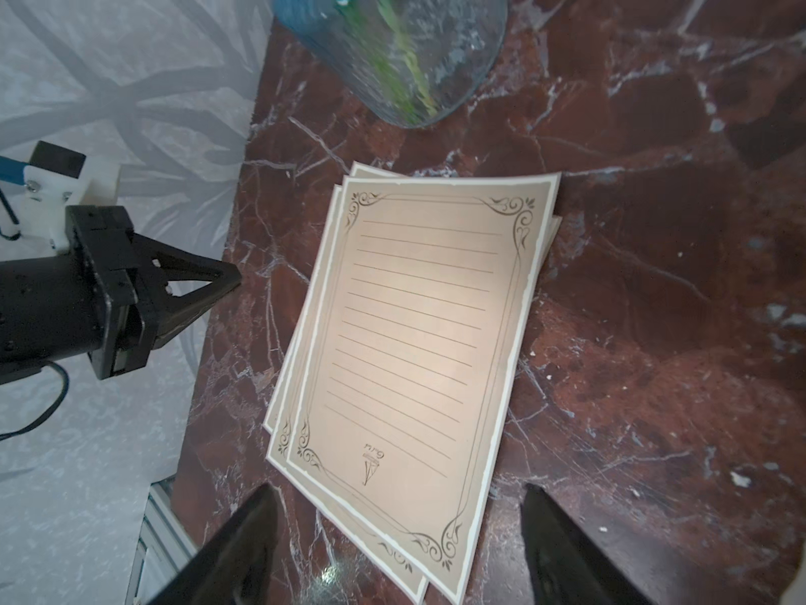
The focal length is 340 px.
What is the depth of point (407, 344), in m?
0.258
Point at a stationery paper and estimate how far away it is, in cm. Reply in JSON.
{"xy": [435, 248], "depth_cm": 25.3}
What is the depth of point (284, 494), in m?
0.319
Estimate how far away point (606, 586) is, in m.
0.061
